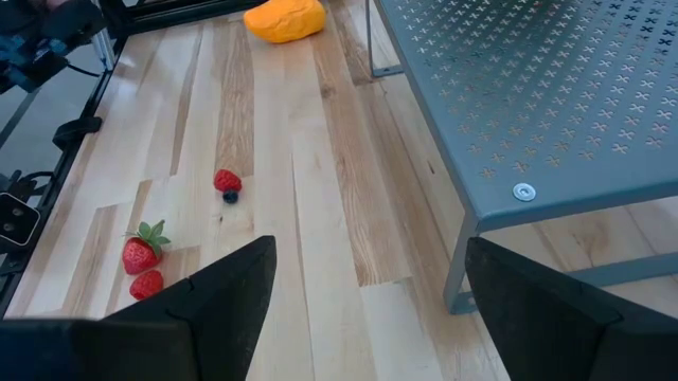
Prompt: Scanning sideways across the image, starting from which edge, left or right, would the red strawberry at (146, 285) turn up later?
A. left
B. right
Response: B. right

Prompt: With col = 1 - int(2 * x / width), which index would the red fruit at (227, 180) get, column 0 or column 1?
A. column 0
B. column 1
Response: B. column 1

